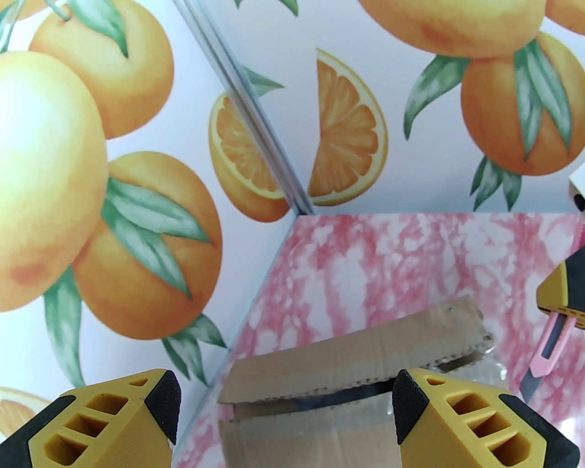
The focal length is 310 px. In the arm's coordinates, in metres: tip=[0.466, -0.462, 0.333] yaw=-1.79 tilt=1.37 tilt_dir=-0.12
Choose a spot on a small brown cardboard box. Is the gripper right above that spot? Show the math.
Small brown cardboard box: pixel (268, 433)
Going straight down, the gripper lands at: (360, 440)
Error right in the picture ~ -0.072 m
Error up in the picture ~ 0.018 m
Picture right, in the arm's axes = (cos(yaw), sin(yaw)) = (cos(-1.79), sin(-1.79)) = (-0.217, -0.976)
Picture up, in the arm's axes = (-sin(yaw), cos(yaw)) = (0.976, -0.217)
Move = error right * picture right + error up * picture up = -0.072 * (-0.217, -0.976) + 0.018 * (0.976, -0.217) = (0.033, 0.066) m
New position = tip + move = (0.466, -0.462) + (0.033, 0.066) = (0.499, -0.396) m
Length of the move = sqrt(0.033**2 + 0.066**2) = 0.074 m
Lined up (within 0.02 m)? 0.074 >= 0.02, so no
